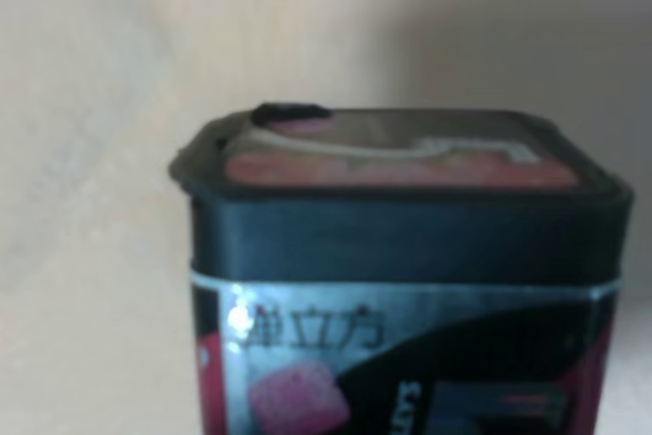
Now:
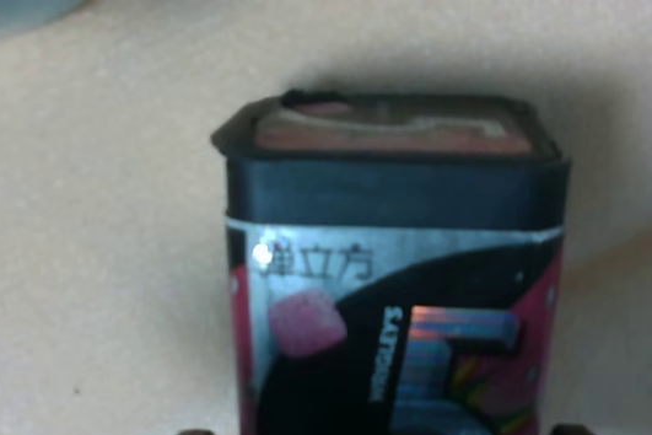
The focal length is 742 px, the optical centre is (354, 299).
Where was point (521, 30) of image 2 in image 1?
out of view
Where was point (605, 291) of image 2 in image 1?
out of view
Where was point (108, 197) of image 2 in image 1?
out of view
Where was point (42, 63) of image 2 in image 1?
out of view
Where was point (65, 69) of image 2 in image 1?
out of view
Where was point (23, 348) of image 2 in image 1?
out of view
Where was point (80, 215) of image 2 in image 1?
out of view
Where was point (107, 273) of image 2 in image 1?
out of view
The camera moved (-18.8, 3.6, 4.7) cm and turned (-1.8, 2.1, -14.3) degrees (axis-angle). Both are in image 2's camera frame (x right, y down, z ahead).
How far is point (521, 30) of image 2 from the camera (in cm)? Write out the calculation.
Same point in image 1: out of view, so can't triangulate
Depth by eye ≈ 12.1 cm
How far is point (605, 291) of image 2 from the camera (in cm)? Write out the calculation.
Same point in image 1: out of view, so can't triangulate
Depth by eye ≈ 13.9 cm
